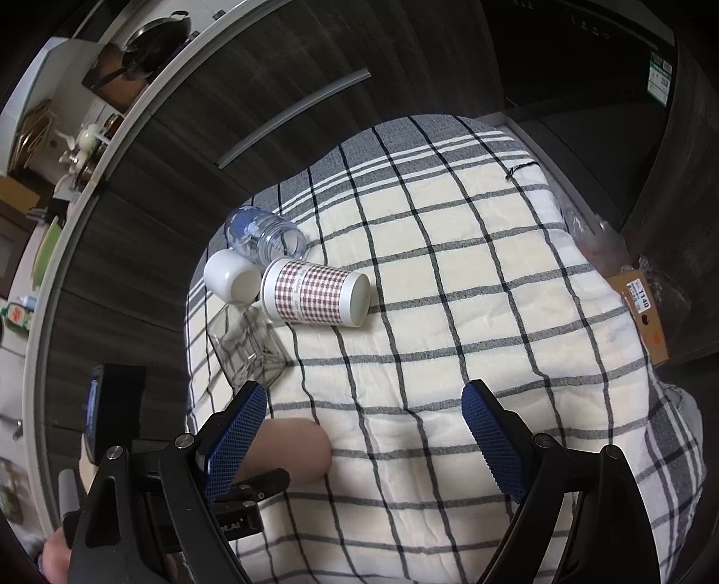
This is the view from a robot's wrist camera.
The actual length of the paper cup at [298, 290] is close to eleven centimetres.
The paper cup at [298, 290] is approximately six centimetres in width.
In this photo, of the paper cup at [298, 290] and the white cup at [233, 278], the one closer to the camera is the paper cup.
